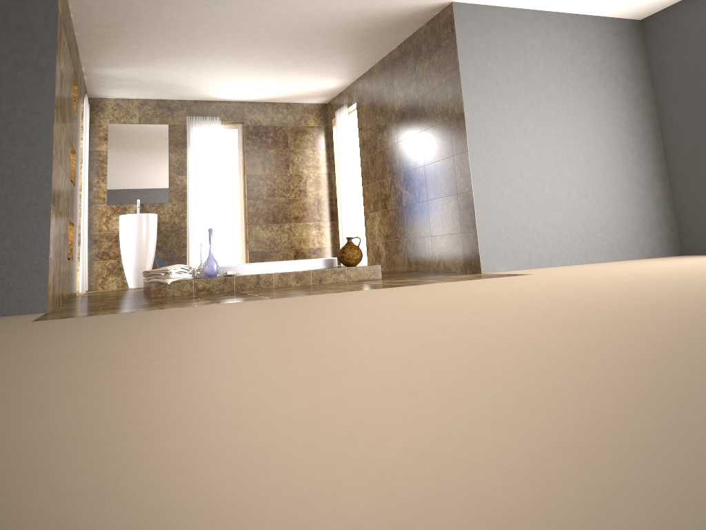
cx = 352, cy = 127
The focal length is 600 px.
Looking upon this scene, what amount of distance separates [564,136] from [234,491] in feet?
18.1

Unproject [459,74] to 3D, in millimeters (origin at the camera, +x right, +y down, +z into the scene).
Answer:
(981, -487, 5490)

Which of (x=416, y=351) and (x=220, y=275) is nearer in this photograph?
(x=416, y=351)

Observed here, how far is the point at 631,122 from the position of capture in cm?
609

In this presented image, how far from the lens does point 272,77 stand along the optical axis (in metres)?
7.61

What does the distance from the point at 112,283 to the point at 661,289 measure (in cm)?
671

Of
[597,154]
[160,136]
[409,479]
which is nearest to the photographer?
[409,479]

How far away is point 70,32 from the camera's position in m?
5.34

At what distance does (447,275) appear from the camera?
5153 millimetres

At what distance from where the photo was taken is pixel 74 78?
19.6 ft

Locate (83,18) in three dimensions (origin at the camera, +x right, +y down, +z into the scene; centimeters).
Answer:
(-247, -99, 544)

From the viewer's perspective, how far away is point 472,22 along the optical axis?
5.66 metres

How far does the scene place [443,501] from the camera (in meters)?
0.61

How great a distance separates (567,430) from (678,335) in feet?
2.76

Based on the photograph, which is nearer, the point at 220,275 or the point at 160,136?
the point at 220,275

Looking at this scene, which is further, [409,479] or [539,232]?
[539,232]

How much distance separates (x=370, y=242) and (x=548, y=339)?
19.6 feet

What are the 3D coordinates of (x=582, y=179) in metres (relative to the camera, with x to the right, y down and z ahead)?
(2.20, 0.49, 5.71)

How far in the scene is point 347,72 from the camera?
7.62 m

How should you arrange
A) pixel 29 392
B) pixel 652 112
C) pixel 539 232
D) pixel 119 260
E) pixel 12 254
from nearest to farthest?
pixel 29 392 → pixel 12 254 → pixel 539 232 → pixel 652 112 → pixel 119 260

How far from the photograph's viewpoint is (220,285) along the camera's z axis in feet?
16.2

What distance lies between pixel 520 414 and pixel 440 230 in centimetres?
496

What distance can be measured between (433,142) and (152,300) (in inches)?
117
